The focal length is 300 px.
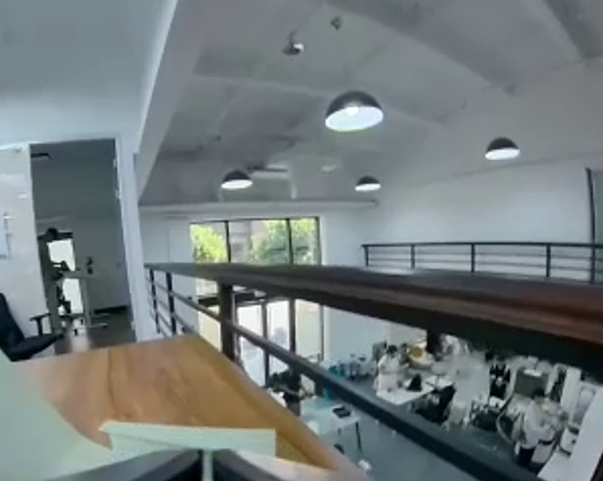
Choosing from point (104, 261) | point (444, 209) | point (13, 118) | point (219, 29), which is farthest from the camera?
point (444, 209)

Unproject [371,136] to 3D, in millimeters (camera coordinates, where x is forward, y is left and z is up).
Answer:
(6460, -1457, 2114)

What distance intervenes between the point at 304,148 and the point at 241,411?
6.278 metres

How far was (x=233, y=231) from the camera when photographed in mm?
6546

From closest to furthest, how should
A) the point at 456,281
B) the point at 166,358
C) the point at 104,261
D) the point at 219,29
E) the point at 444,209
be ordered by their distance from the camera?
the point at 456,281
the point at 166,358
the point at 219,29
the point at 104,261
the point at 444,209

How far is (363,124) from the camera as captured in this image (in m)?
2.845

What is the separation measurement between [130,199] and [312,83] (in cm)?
306.0

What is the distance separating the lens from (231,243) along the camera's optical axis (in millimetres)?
6509

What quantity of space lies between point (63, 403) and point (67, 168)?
5.551 meters

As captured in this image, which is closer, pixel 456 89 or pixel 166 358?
pixel 166 358

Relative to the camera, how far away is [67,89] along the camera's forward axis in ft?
7.671

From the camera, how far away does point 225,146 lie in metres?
5.840

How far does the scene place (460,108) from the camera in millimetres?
5396

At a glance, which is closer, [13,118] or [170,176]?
[13,118]

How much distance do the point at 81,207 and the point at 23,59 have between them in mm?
3006

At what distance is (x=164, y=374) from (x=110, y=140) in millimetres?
2879

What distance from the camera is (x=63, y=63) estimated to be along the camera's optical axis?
91.01 inches

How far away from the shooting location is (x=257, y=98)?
442.3cm

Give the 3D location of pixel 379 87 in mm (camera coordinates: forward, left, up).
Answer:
(4649, -1231, 2279)

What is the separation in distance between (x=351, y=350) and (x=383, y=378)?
2.131m

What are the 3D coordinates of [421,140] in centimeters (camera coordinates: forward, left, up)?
(642.2, -248.5, 204.7)

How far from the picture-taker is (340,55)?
3785 mm

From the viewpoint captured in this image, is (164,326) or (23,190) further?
(164,326)
